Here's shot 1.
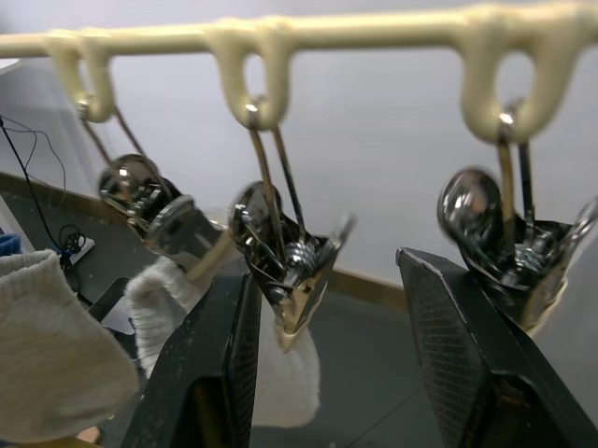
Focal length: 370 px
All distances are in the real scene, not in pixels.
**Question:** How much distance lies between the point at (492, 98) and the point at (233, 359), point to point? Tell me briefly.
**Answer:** Around 3.1 inches.

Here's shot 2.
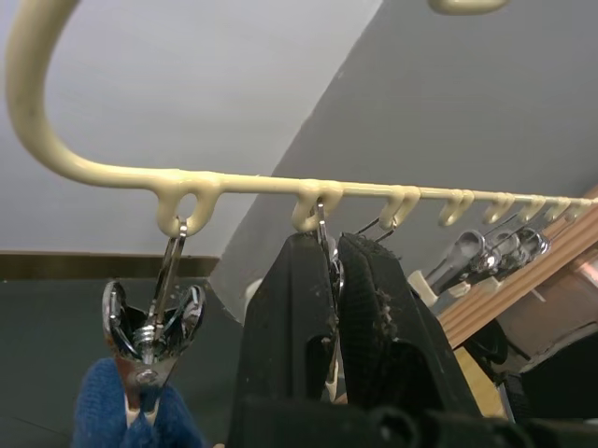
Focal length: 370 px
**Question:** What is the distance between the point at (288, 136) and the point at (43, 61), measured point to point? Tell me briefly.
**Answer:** Approximately 38.9 inches.

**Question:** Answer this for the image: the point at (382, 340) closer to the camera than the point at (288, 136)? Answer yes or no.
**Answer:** yes

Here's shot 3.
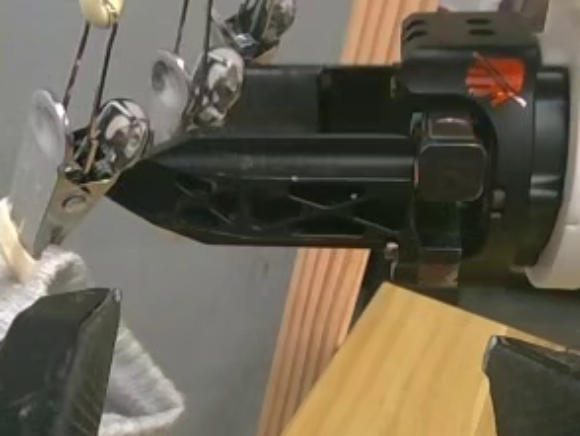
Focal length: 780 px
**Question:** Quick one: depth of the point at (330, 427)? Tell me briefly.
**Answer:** Roughly 19.0 inches.

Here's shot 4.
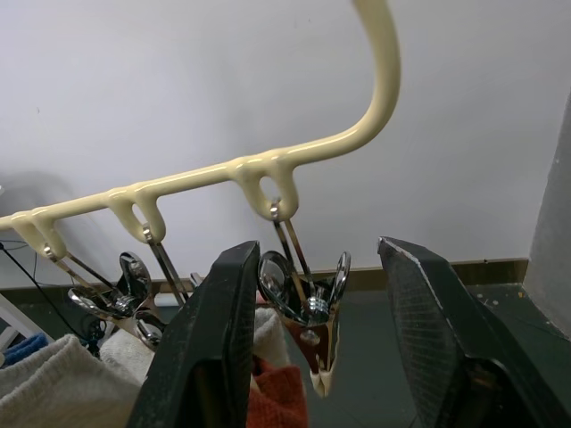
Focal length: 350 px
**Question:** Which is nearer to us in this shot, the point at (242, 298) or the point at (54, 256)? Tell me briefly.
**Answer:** The point at (242, 298), by the look of it.

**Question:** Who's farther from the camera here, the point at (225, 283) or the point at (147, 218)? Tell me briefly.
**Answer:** Farther: the point at (147, 218)

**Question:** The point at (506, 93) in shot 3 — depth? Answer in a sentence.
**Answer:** Its depth is about 6.3 inches.

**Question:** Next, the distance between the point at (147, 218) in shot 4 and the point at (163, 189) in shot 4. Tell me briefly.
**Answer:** Somewhere around 0.8 inches.

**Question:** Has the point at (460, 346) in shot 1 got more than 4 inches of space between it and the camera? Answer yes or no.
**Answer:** no

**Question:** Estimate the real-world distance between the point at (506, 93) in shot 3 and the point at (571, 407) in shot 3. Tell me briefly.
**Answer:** About 3.6 inches apart.

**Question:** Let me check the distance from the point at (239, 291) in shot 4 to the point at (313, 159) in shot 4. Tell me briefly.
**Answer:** Somewhere around 3.2 inches.

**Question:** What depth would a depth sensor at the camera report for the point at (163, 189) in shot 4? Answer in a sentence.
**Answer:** I'd estimate 6.6 inches.

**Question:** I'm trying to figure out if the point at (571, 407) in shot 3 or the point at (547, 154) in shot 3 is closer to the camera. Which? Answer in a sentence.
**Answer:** The closer one is the point at (571, 407) in shot 3.

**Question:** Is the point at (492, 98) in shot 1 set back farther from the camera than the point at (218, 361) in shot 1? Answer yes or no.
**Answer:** yes

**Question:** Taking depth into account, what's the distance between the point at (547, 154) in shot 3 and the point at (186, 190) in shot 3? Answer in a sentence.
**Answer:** The distance is about 2.9 inches.

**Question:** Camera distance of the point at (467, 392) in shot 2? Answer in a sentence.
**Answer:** The camera is 2.4 inches from the point at (467, 392) in shot 2.

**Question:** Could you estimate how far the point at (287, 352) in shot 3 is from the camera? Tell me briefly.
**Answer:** Approximately 22.5 inches.

